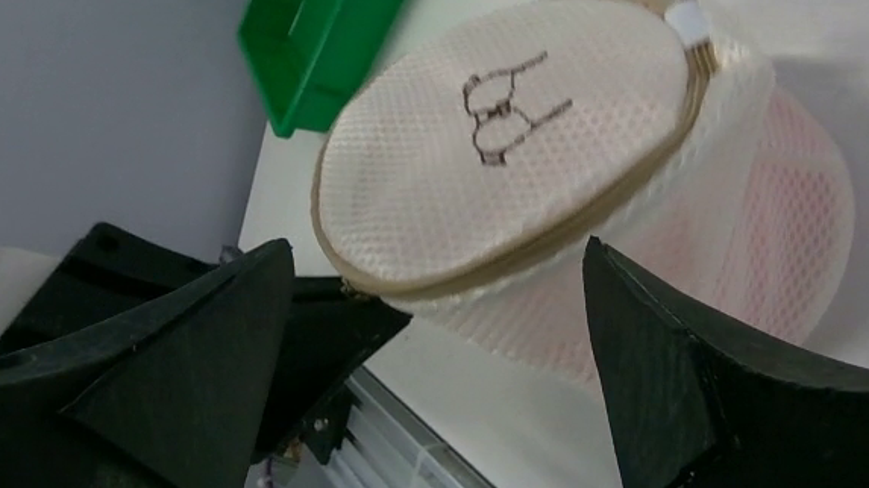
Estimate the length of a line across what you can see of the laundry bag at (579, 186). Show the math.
Real size ≈ 21.0 cm
Endpoints: (319, 238), (828, 138)
Size in the image = √((828 - 319)² + (238 - 138)²) = 519 px
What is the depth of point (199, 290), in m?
0.107
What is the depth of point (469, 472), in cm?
39.7
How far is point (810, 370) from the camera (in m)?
0.071
